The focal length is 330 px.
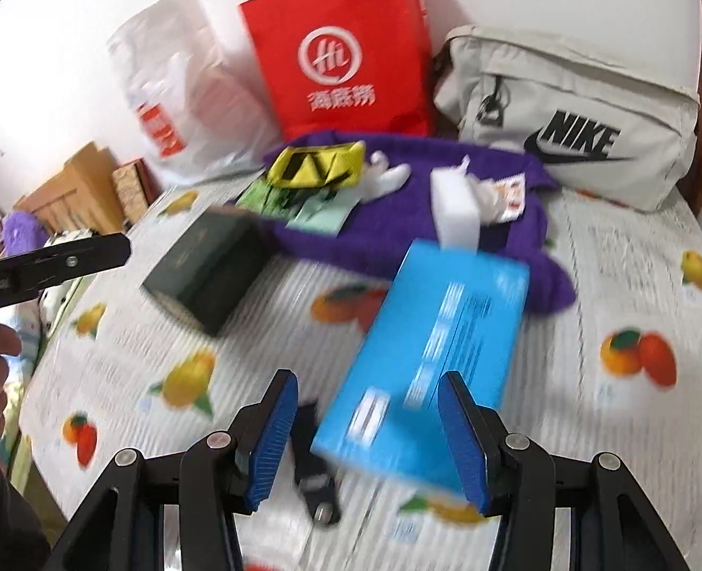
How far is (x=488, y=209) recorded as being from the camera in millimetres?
272

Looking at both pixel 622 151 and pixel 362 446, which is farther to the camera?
pixel 622 151

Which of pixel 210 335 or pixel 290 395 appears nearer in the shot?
pixel 290 395

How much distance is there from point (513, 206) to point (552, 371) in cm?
16.4

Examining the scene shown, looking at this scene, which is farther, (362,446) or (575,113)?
(575,113)

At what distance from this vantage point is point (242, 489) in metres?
0.06

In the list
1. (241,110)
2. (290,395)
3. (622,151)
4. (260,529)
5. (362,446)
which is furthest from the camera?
(241,110)

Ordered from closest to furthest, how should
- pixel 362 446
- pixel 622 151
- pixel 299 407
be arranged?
1. pixel 362 446
2. pixel 299 407
3. pixel 622 151

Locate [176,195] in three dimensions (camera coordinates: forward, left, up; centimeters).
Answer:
(52.1, 31.9, 16.3)

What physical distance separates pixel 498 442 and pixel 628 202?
397 millimetres

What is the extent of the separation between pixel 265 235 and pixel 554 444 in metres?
0.31

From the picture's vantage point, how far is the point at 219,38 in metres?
0.45

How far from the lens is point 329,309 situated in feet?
0.94

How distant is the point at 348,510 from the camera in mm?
174

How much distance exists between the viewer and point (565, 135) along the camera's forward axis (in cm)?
27.8

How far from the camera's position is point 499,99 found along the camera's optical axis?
1.004 feet

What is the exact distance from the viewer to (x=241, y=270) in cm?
30.4

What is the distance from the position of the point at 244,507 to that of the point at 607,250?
14.08 inches

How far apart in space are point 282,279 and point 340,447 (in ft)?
0.66

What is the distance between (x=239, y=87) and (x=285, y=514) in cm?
54.6

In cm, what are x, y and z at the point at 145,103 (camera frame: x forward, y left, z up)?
(37.3, 32.1, 28.0)

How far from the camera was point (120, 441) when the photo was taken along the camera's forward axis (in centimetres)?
23.2

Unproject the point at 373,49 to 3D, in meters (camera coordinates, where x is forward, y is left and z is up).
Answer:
(0.332, -0.024, 0.297)
